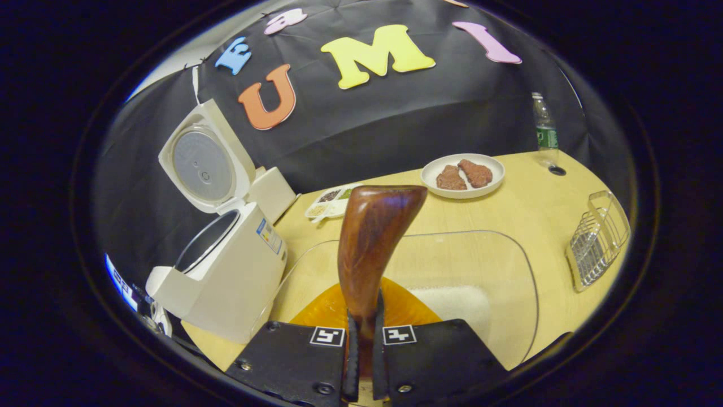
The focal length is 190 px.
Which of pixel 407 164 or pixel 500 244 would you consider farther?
pixel 407 164

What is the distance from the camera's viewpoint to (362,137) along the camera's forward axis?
597mm

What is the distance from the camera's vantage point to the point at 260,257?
0.820 ft

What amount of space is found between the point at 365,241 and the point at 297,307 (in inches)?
9.75

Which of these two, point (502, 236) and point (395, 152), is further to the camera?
point (395, 152)

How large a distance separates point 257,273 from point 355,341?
0.778 ft

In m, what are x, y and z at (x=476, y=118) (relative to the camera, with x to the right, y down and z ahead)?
(0.382, -0.338, 0.452)

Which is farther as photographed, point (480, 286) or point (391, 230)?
point (480, 286)

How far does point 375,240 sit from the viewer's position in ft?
0.244

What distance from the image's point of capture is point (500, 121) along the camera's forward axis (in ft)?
1.382

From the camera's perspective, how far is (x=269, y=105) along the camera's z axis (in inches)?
21.32

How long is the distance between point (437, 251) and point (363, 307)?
197 mm

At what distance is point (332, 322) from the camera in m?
0.081

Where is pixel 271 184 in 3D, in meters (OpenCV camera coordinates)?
(-0.317, -0.088, 0.558)

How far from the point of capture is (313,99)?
0.538m

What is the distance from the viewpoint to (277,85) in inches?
19.46

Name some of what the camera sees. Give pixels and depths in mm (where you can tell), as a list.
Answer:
- clear tub [509, 265]
- dark wooden spoon [375, 232]: 73 mm
- small seasoning tray [330, 202]: 516 mm
- wire chopstick holder [598, 238]
- cooker [226, 276]: 173 mm
- plastic bottle [544, 133]

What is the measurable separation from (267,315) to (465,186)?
473 millimetres
